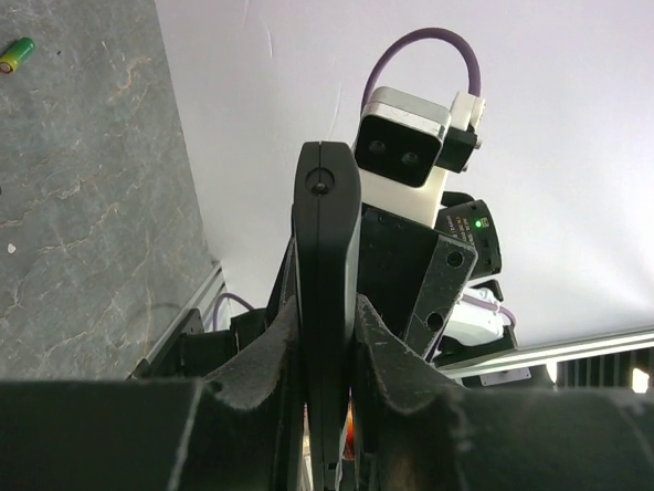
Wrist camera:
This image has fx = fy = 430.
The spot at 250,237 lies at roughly 80.4 cm from the camera.
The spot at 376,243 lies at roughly 23.0 cm from the camera.
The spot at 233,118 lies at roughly 74.7 cm from the camera.
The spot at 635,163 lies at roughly 78.7 cm from the camera.
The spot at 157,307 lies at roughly 50.5 cm from the camera.
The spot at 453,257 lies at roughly 21.8 cm from the camera.
